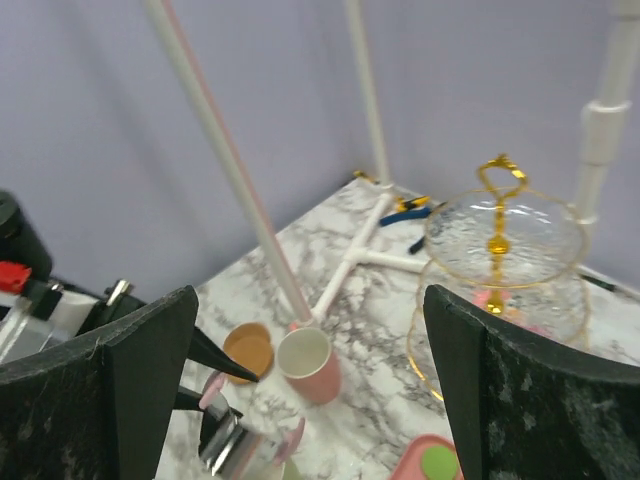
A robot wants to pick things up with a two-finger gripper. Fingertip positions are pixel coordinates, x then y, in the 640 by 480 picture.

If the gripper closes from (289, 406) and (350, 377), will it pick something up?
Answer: No

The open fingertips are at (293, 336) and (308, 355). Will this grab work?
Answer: No

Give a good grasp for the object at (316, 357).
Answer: [[281, 378], [335, 346]]

